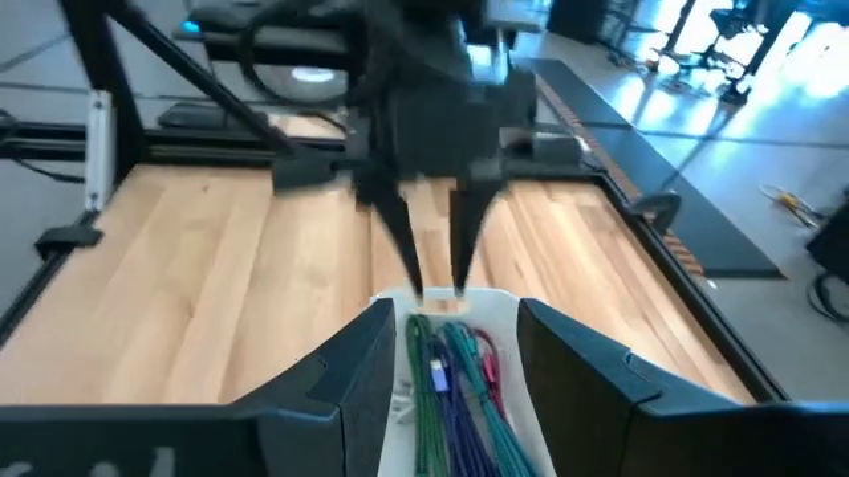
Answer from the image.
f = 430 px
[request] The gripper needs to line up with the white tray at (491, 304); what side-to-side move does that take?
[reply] 54 mm right
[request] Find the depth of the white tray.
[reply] 402 mm
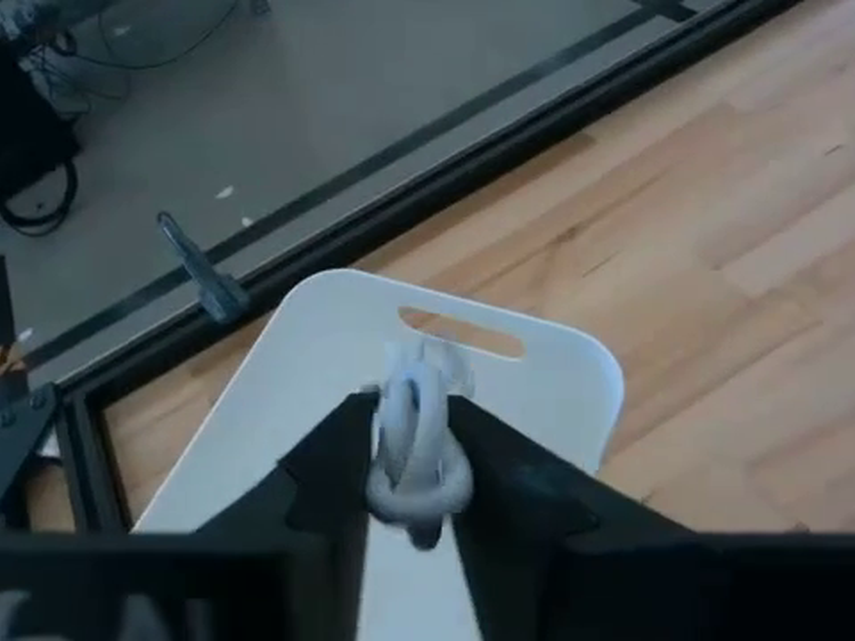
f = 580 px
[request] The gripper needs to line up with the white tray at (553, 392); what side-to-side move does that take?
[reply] 68 mm right
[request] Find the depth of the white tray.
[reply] 235 mm
